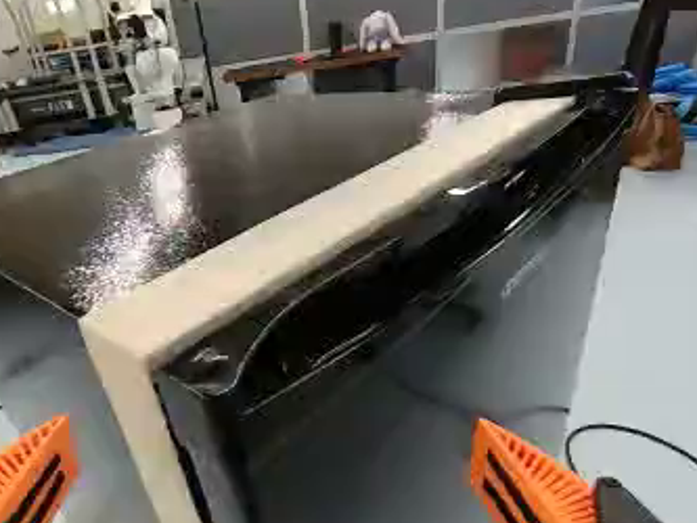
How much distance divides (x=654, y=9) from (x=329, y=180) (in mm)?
3035

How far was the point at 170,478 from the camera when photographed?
200 mm

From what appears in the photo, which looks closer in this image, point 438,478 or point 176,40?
point 438,478

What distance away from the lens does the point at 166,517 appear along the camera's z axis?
232 mm

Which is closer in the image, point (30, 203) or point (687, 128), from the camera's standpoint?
point (30, 203)

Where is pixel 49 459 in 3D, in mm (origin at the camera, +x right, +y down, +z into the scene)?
(-94, 62, 140)

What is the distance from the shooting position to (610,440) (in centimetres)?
117.6

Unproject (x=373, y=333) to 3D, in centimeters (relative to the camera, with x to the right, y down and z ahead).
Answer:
(1.0, 3.0, 20.7)

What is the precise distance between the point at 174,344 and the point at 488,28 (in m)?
3.853

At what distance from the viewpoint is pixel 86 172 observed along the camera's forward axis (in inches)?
16.06

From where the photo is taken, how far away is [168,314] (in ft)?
0.600

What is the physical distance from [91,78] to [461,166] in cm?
569.2

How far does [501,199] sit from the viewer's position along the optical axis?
0.308 m

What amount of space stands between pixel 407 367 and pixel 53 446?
6.05 inches

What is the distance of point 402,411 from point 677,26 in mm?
4305

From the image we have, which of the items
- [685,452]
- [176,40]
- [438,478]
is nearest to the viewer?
[438,478]

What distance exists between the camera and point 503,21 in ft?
11.792

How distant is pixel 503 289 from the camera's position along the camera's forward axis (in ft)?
1.021

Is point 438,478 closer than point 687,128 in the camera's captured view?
Yes

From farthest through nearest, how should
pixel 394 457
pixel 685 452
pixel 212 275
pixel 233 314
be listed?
pixel 685 452, pixel 394 457, pixel 212 275, pixel 233 314

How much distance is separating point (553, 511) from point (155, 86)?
2972 mm

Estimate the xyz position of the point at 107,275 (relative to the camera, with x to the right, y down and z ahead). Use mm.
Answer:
(-113, 6, 222)

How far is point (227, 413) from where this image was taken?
0.153 metres
